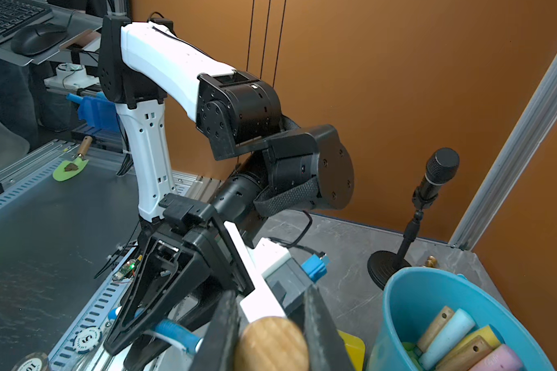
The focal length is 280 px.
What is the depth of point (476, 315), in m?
0.434
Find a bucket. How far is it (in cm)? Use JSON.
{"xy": [420, 289], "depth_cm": 46.0}
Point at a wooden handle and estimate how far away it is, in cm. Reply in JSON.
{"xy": [466, 357], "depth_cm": 38.6}
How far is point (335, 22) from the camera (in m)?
0.636
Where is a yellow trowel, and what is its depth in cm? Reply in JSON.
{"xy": [67, 169], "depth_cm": 79.3}
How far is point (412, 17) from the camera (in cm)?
60.9
